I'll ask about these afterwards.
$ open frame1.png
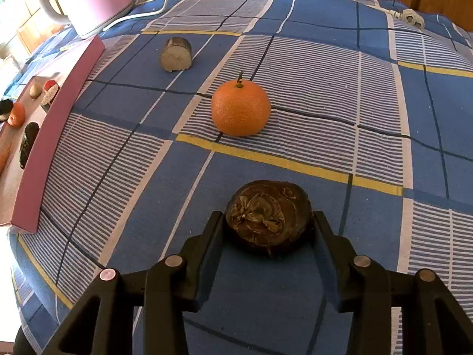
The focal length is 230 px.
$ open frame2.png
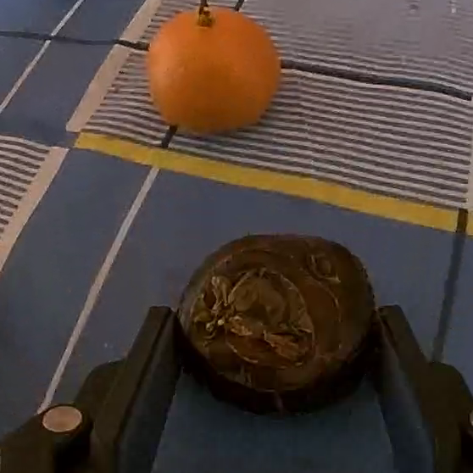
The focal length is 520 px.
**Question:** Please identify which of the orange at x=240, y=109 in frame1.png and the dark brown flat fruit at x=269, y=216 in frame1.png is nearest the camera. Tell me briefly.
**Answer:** Closer: the dark brown flat fruit

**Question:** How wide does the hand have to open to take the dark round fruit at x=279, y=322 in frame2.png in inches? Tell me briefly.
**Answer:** Roughly 1.6 inches.

